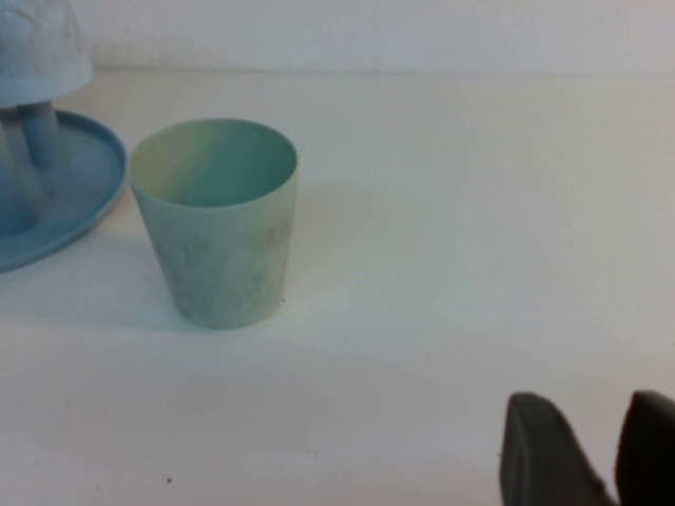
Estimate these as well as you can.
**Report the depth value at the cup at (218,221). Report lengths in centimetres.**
27.2

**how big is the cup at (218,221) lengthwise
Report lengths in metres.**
0.106

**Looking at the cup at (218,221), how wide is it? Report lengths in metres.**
0.069

